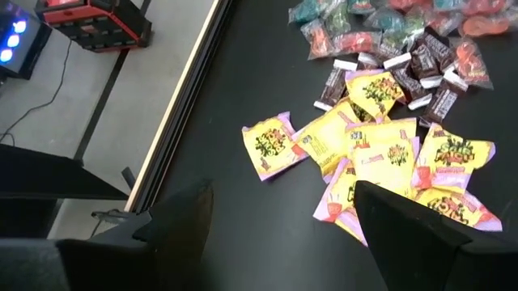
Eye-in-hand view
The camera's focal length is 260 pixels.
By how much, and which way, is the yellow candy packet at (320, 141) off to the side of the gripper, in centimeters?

About 6.2 centimeters to the right, I think.

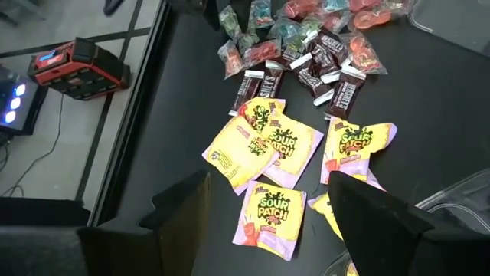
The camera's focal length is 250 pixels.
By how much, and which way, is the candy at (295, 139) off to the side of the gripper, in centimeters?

About 4.8 centimeters to the right, I think.

